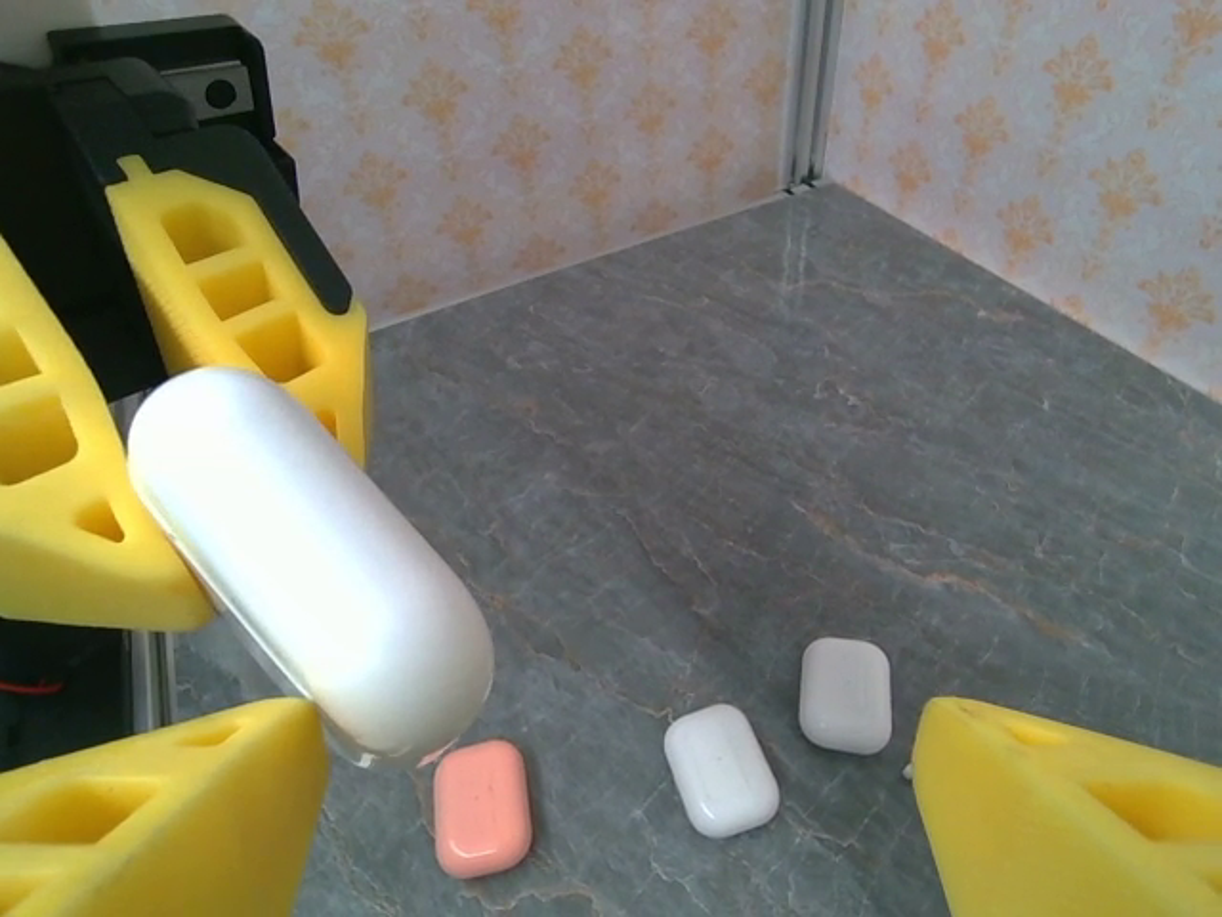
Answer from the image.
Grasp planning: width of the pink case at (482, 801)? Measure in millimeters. Around 44mm.
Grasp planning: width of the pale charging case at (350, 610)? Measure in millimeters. Around 25mm.
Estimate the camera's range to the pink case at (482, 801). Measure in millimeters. Around 352mm.
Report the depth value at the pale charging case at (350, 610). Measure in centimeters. Around 8.7cm.
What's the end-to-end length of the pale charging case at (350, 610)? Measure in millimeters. Around 58mm.
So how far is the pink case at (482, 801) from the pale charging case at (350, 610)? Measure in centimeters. Around 30.5cm.
